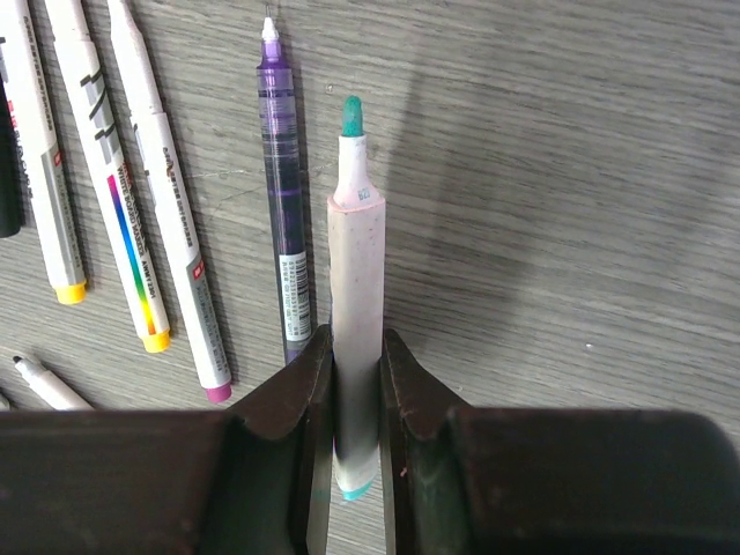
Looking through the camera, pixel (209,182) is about 14.1 centimetres away.
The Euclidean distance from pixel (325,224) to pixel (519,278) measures 6.0 centimetres.
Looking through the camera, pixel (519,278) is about 13.3 centimetres away.
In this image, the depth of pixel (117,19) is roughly 12.0 centimetres.
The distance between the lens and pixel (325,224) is 13.9 centimetres.
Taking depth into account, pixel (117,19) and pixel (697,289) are 17.4 centimetres apart.
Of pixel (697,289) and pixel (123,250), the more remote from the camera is pixel (123,250).
